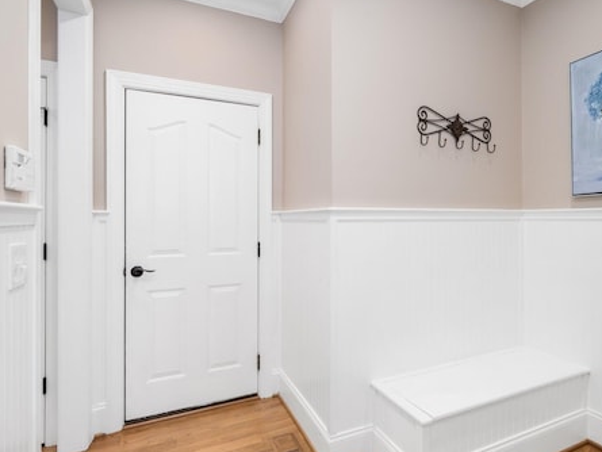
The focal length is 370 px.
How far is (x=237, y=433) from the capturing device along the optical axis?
6.93 ft

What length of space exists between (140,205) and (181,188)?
0.25 metres

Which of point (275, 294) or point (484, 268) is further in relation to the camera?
point (275, 294)

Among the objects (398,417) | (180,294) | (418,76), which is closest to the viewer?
(398,417)

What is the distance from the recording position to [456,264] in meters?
2.01

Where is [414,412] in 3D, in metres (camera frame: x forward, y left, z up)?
(1.54, -0.50, -0.81)

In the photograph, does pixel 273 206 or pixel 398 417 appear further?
pixel 273 206

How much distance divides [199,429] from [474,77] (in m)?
2.62

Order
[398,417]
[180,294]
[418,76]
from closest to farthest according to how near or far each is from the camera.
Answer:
1. [398,417]
2. [418,76]
3. [180,294]

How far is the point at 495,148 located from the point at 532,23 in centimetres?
83

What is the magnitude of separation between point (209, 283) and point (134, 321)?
458mm

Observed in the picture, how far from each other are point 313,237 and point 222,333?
948 mm

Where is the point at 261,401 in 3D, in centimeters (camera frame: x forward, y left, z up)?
(248, 25, -117)

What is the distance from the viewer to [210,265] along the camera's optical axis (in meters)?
2.41

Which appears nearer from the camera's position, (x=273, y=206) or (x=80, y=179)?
(x=80, y=179)

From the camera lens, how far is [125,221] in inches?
88.3

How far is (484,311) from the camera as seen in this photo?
2087 millimetres

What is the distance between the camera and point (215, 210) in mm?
2416

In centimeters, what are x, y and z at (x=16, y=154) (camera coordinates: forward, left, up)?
(113, 79, 20)

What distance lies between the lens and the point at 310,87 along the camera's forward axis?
208 centimetres

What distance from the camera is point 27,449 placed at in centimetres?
118

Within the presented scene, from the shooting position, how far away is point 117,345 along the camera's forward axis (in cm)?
222

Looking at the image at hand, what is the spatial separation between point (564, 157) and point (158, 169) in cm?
239
